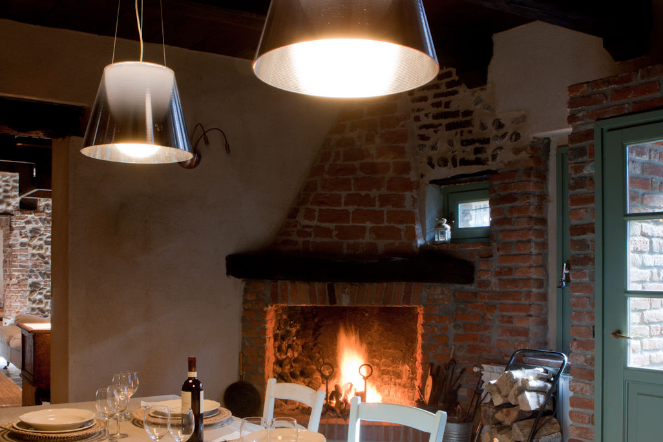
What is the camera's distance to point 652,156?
3.04 meters

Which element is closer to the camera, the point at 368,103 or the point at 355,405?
the point at 355,405

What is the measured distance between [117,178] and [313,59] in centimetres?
290

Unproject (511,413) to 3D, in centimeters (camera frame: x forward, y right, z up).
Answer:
(348, 95, -102)

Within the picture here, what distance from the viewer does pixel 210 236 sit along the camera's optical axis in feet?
14.3

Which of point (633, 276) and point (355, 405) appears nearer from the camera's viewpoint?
point (355, 405)

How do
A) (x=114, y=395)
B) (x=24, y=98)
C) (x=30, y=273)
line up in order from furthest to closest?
(x=30, y=273)
(x=24, y=98)
(x=114, y=395)

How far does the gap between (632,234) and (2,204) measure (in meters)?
9.85

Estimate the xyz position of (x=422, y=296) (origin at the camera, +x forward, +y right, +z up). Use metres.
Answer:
(4.34, 0.60, -0.50)

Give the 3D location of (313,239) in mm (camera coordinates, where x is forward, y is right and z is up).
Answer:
(4513, -126, -128)

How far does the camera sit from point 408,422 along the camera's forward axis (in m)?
2.24

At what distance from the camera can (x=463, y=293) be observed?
4219 mm

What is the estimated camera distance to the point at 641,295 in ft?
9.82

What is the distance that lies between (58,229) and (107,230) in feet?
1.05

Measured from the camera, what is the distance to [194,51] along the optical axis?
170 inches

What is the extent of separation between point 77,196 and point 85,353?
0.93 metres

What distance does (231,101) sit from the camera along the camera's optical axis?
445cm

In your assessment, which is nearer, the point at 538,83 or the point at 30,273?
the point at 538,83

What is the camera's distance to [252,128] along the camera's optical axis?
14.9ft

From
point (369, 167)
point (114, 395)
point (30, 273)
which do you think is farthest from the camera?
point (30, 273)

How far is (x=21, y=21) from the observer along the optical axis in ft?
12.3

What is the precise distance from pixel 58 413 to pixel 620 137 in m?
2.70

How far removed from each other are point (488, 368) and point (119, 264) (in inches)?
90.0
